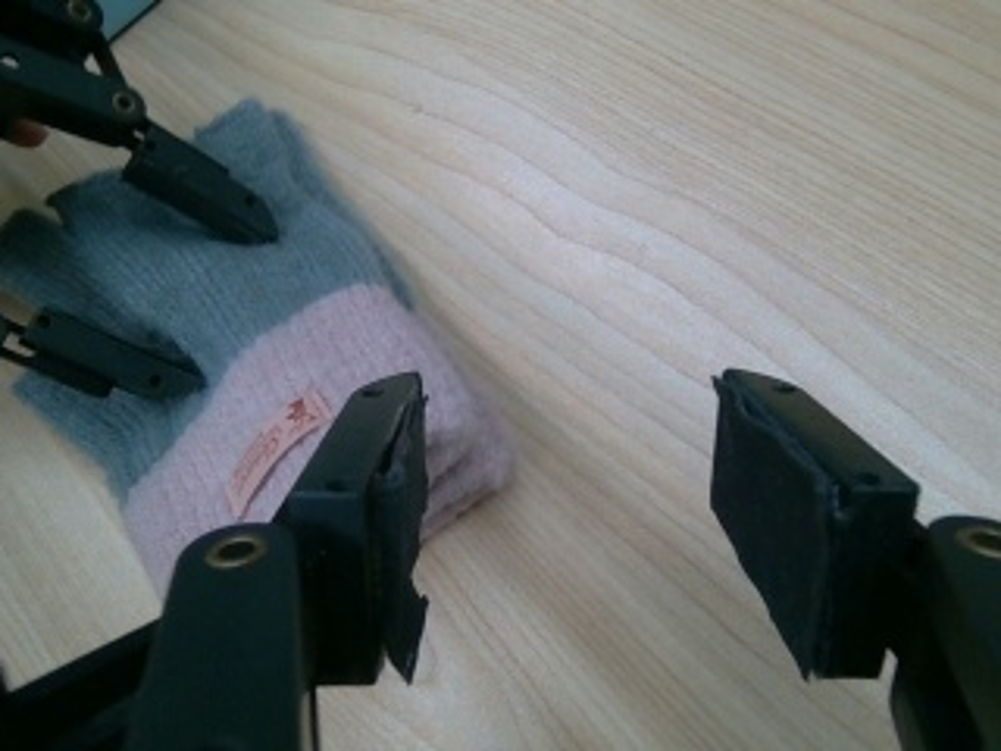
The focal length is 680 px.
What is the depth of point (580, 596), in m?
0.162
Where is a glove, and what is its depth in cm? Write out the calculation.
Location: (289, 317)
Opposite edges: (98, 461), (386, 261)
Size in pixels = sqrt((386 - 98)^2 + (461 - 261)^2) = 351 px
True size: about 9.7 cm
Depth = focal length * true size / size in pixels = 680 * 9.7 / 351 = 18.8 cm
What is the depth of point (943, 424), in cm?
16.4
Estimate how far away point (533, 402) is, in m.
0.181
